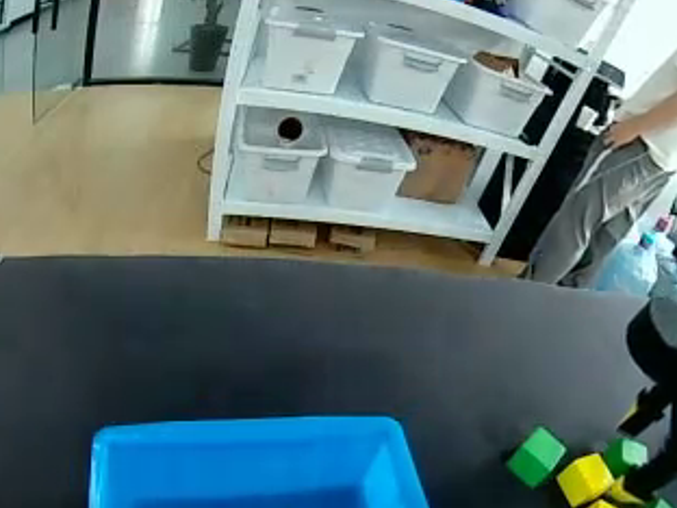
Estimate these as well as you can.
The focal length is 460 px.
**Question:** Estimate the true distance between the spot at (643, 337) and the spot at (200, 285). Give it in feet. A rough figure will do.
**Answer:** 1 ft.

**Question:** Which has the larger distance to the camera, the spot at (200, 285) or the spot at (113, 224)?
[A] the spot at (113, 224)
[B] the spot at (200, 285)
**Answer:** A

**Question:** I'd like the distance from the camera to the spot at (617, 185).
[A] 4 ft
[B] 2 ft
**Answer:** A

**Question:** Along the viewing direction, how far away is the spot at (406, 400), in feet? A rough figure will do.
**Answer:** 1 ft.

**Question:** From where this photo was taken, how far away is the spot at (521, 53)?
[A] 3 ft
[B] 6 ft
**Answer:** B

**Question:** Depth to the spot at (391, 51), please.
[A] 13 ft
[B] 6 ft
[C] 9 ft
[D] 4 ft
**Answer:** D

**Question:** More than 0.47 ft between the camera and the spot at (643, 337)?
[A] Yes
[B] No
**Answer:** A

